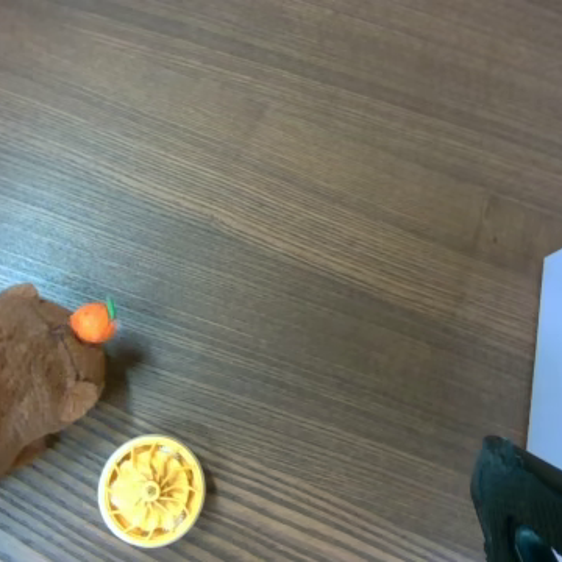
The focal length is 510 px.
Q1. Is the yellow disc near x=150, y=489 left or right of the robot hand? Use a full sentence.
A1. With the gripper as reference, the yellow disc near x=150, y=489 sits to the left.

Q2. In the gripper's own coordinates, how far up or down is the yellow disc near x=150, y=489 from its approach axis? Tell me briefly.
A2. Go 12.4 cm down.

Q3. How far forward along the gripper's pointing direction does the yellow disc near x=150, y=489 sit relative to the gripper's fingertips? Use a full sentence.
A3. The gripper's remaining advance to be level with the yellow disc near x=150, y=489 is 10.4 cm.

